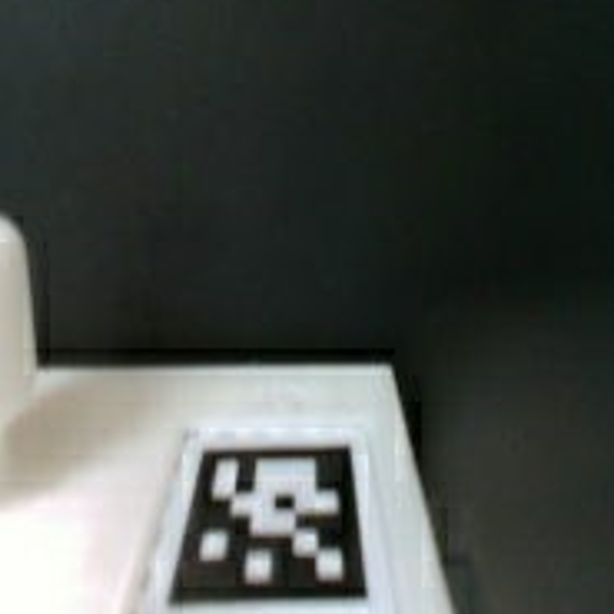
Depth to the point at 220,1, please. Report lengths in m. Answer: The camera sees the point at 220,1 at a depth of 0.082 m.
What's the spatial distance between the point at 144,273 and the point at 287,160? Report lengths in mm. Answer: Between the point at 144,273 and the point at 287,160, the distance is 26 mm.
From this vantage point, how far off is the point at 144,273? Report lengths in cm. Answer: Measured from the camera, the point at 144,273 is 8.8 cm away.
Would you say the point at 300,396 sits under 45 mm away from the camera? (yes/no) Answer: no
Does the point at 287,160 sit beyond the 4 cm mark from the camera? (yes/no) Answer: yes
